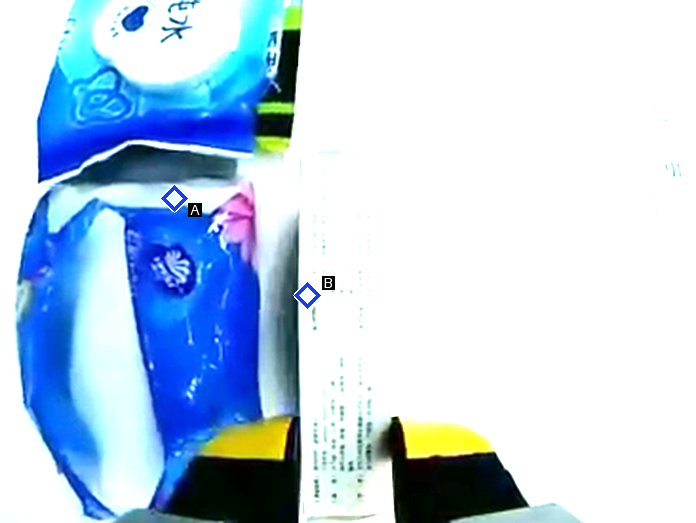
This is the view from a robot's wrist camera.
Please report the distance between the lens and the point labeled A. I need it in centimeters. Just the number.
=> 12.7
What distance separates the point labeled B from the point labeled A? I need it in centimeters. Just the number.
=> 5.7
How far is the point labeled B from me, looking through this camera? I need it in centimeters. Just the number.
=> 12.0
